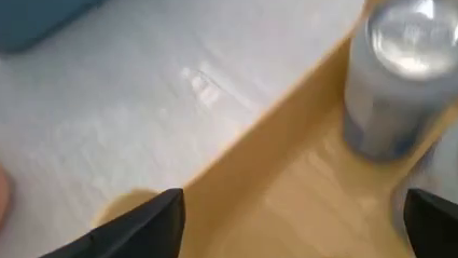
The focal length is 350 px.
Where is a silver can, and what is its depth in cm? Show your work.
Pixel: (416, 39)
Edge pixels: (356, 30), (445, 107)
Size in pixels = sqrt((445 - 356)^2 + (107 - 30)^2) = 118 px
Physical size: about 6.2 cm
Depth = focal length * physical size / size in pixels = 350 * 6.2 / 118 = 18.4 cm
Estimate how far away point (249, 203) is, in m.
0.278
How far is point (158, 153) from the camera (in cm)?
31.4
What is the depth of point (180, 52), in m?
0.349
